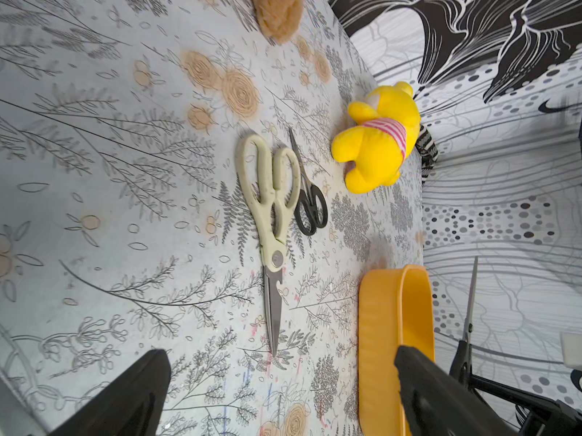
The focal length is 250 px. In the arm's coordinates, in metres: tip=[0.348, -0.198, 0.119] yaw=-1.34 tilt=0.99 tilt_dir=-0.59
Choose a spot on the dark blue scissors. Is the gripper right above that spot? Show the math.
Dark blue scissors: pixel (310, 203)
Going straight down, the gripper lands at: (159, 314)
Error right in the picture ≈ 0.169 m
Error up in the picture ≈ 0.095 m
Picture right, in the arm's axes = (cos(yaw), sin(yaw)) = (cos(-1.34), sin(-1.34)) = (0.229, -0.973)
Picture up, in the arm's axes = (-sin(yaw), cos(yaw)) = (0.973, 0.229)
Move = error right × picture right + error up × picture up = 0.169 × (0.229, -0.973) + 0.095 × (0.973, 0.229) = (0.131, -0.143) m
Goal = tip + move = (0.348, -0.198) + (0.131, -0.143) = (0.479, -0.341) m
Distance to move = √(0.131² + (-0.143)²) = 0.194 m
Lined up (within 0.02 m)? 0.194 ≥ 0.02, so no
